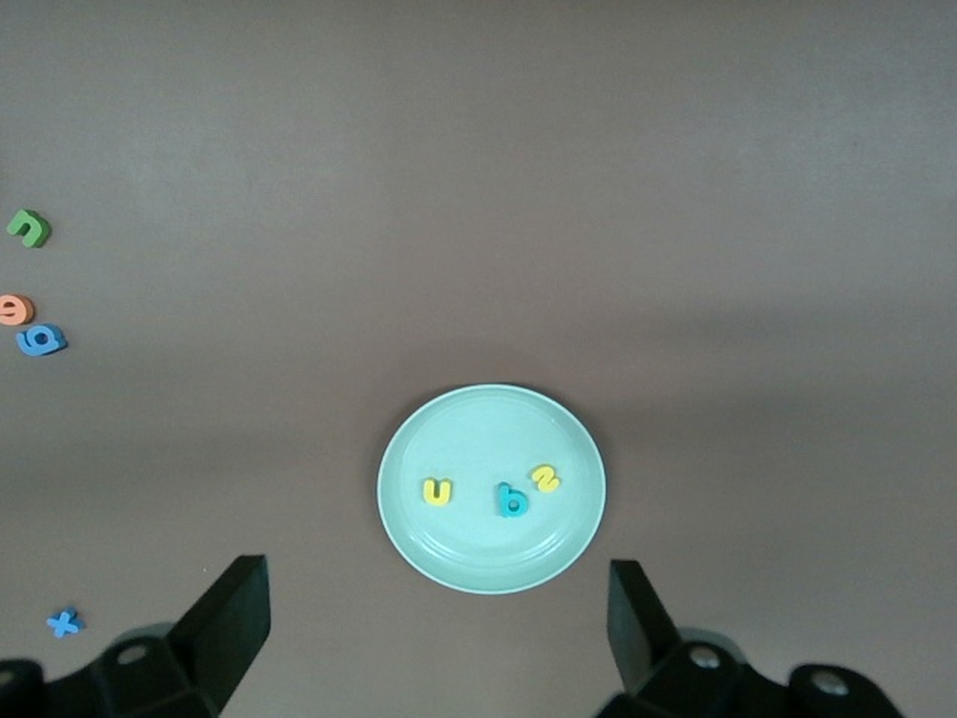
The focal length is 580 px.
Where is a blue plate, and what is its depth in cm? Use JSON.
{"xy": [500, 539], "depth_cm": 53.4}
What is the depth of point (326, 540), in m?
0.539
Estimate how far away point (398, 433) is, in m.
0.486
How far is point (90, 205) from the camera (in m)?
0.469
